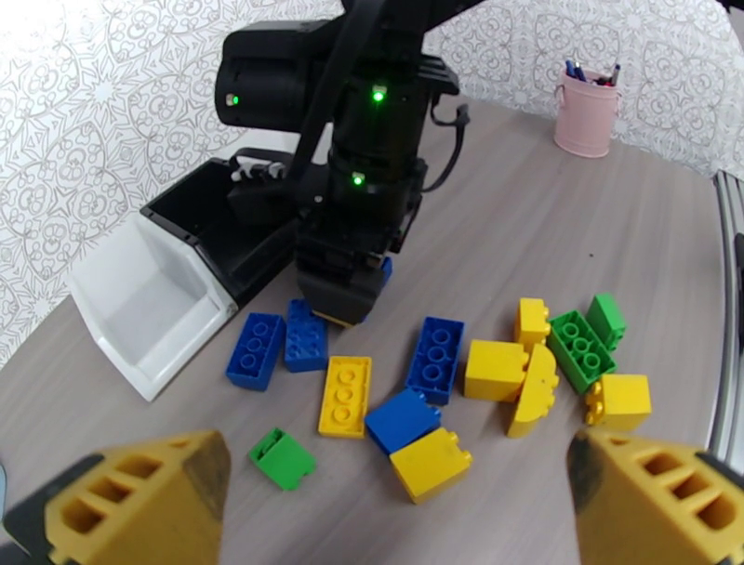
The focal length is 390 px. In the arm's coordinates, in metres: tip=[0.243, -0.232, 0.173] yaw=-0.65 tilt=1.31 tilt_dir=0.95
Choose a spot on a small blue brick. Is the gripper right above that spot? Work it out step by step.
Small blue brick: pixel (254, 358)
Going straight down, the gripper lands at: (414, 540)
Gap right in the image: about -0.121 m
Gap up in the image: about 0.136 m
Image right, in the arm's axes = (cos(yaw), sin(yaw)) = (cos(-0.65), sin(-0.65)) = (0.796, -0.605)
Image up, in the arm's axes = (-sin(yaw), cos(yaw)) = (0.605, 0.796)
Move = gap right * image right + gap up * image up = -0.121 * (0.796, -0.605) + 0.136 * (0.605, 0.796) = (-0.014, 0.181) m
New position = tip + move = (0.243, -0.232) + (-0.014, 0.181) = (0.229, -0.051) m
Length of the move = sqrt((-0.014)^2 + 0.181^2) = 0.182 m
Lined up (within 0.02 m)? 0.182 >= 0.02, so no
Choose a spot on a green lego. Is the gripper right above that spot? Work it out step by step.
Green lego: pixel (285, 462)
Going straight down, the gripper lands at: (414, 540)
Gap right in the image: about -0.083 m
Gap up in the image: about 0.049 m
Image right, in the arm's axes = (cos(yaw), sin(yaw)) = (cos(-0.65), sin(-0.65)) = (0.796, -0.605)
Image up, in the arm's axes = (-sin(yaw), cos(yaw)) = (0.605, 0.796)
Move = gap right * image right + gap up * image up = -0.083 * (0.796, -0.605) + 0.049 * (0.605, 0.796) = (-0.036, 0.089) m
New position = tip + move = (0.243, -0.232) + (-0.036, 0.089) = (0.207, -0.143) m
Length of the move = sqrt((-0.036)^2 + 0.089^2) = 0.096 m
Lined up (within 0.02 m)? 0.096 >= 0.02, so no
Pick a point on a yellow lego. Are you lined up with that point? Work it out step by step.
Yellow lego: pixel (432, 464)
Going straight down, the gripper lands at: (414, 540)
Gap right in the image: about 0.013 m
Gap up in the image: about 0.044 m
Image right, in the arm's axes = (cos(yaw), sin(yaw)) = (cos(-0.65), sin(-0.65)) = (0.796, -0.605)
Image up, in the arm's axes = (-sin(yaw), cos(yaw)) = (0.605, 0.796)
Move = gap right * image right + gap up * image up = 0.013 * (0.796, -0.605) + 0.044 * (0.605, 0.796) = (0.037, 0.027) m
New position = tip + move = (0.243, -0.232) + (0.037, 0.027) = (0.280, -0.205) m
Length of the move = sqrt(0.037^2 + 0.027^2) = 0.046 m
Lined up (within 0.02 m)? 0.046 >= 0.02, so no
